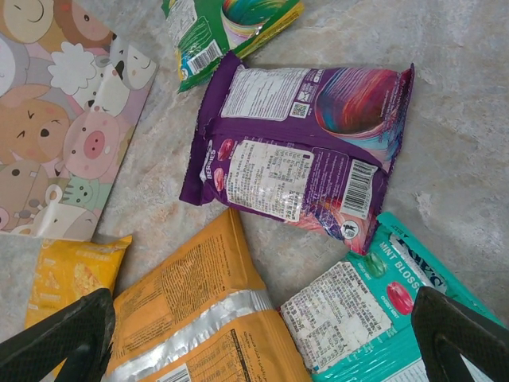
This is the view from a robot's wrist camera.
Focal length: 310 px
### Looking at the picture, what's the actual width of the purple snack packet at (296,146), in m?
Approx. 0.154 metres.

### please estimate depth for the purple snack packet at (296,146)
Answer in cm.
Approx. 21.0 centimetres.

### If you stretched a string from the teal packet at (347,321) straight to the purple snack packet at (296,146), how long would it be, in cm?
Approx. 11.4 centimetres.

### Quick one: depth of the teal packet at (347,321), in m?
Approx. 0.183 metres.

